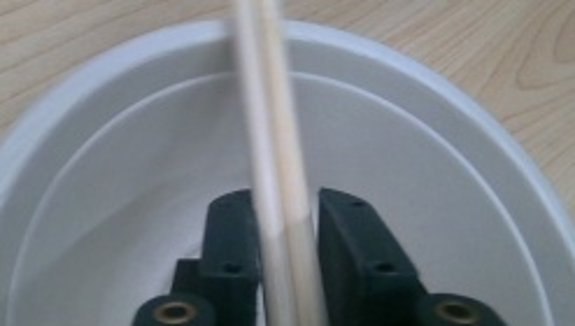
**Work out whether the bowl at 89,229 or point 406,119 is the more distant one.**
Point 406,119

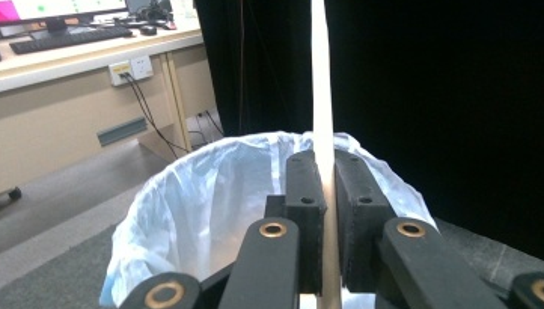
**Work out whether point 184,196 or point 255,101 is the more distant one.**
Point 255,101

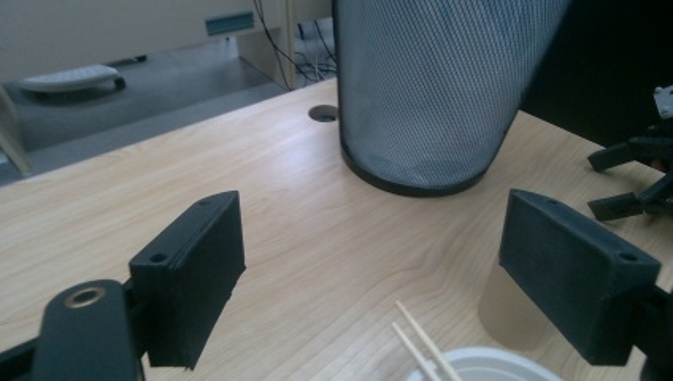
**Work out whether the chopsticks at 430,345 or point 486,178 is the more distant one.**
Point 486,178

